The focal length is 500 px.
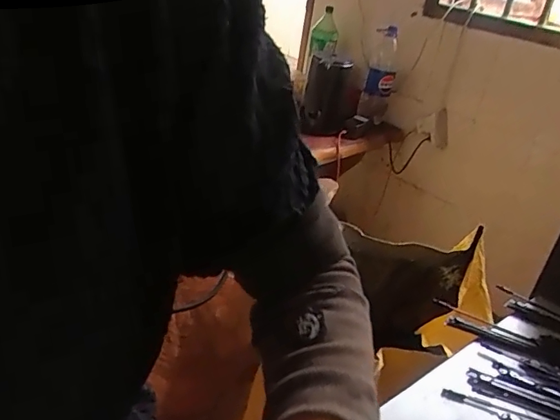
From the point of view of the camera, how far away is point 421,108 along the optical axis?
148.5cm

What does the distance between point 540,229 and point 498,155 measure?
238 millimetres

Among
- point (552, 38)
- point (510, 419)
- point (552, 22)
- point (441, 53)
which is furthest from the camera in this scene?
point (441, 53)

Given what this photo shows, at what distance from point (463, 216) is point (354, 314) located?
1.405m

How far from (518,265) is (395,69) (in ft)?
2.222

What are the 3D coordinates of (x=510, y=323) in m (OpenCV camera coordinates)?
(0.213, 0.105, 0.463)

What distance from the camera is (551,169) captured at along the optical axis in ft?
4.500

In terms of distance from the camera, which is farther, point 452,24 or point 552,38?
point 452,24

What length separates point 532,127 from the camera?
1.296m

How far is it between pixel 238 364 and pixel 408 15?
107.3 cm

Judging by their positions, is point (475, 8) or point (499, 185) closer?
point (475, 8)

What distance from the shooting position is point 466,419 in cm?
36.1

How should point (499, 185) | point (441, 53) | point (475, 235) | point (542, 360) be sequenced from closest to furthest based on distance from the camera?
point (542, 360) < point (475, 235) < point (441, 53) < point (499, 185)

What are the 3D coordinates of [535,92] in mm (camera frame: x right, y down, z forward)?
(611, -281, 1198)

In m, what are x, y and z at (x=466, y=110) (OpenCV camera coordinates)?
(0.518, -0.276, 1.392)

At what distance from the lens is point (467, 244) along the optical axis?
66.3cm

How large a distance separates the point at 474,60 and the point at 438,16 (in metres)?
0.166

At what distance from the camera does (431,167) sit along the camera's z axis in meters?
1.570

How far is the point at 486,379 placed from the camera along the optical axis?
0.393m

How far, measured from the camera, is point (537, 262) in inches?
54.78

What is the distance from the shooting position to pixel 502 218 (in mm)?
1516

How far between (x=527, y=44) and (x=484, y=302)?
0.728 m
